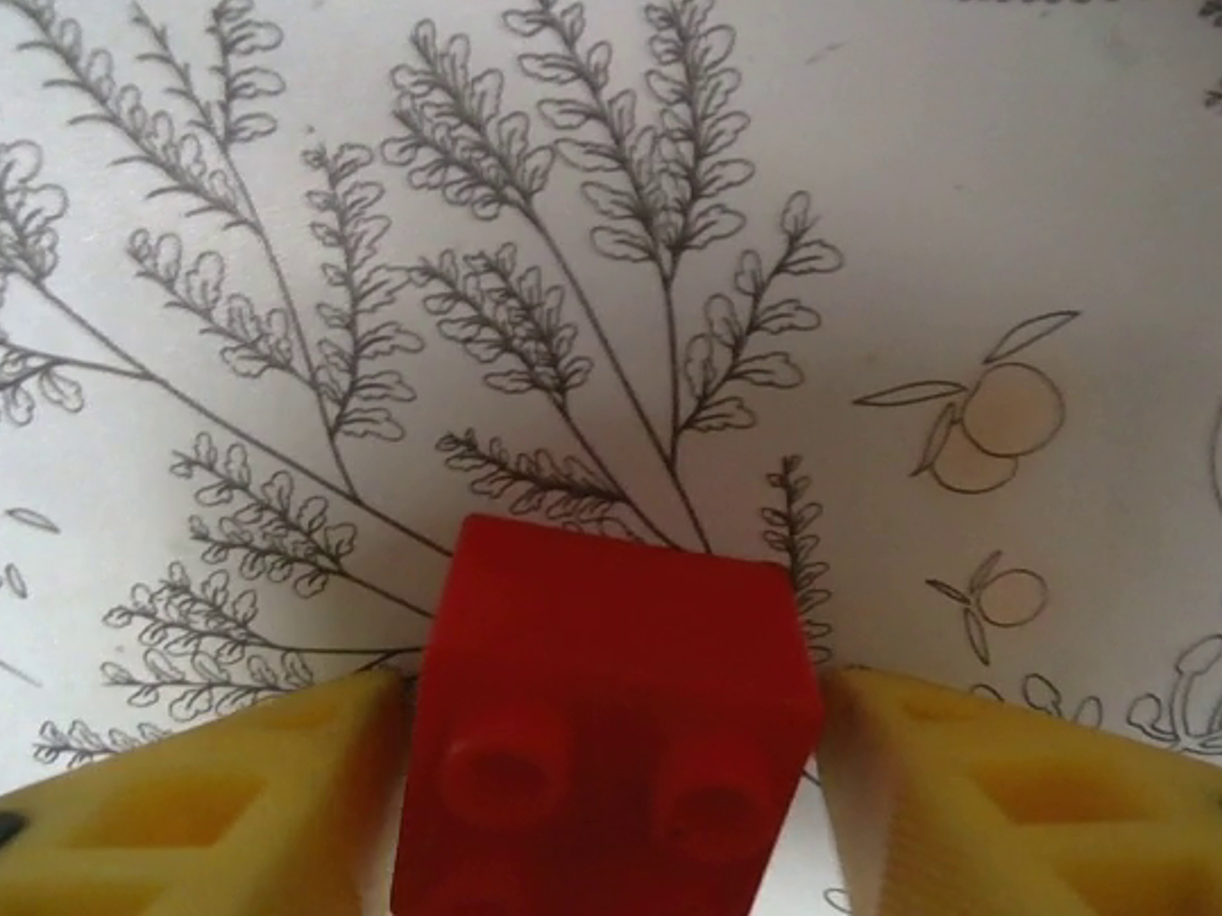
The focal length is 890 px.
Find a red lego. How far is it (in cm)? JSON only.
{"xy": [615, 733], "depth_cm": 7.1}
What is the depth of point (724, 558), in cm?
8.5
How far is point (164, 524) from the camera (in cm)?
8.5
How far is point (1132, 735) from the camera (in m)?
0.092
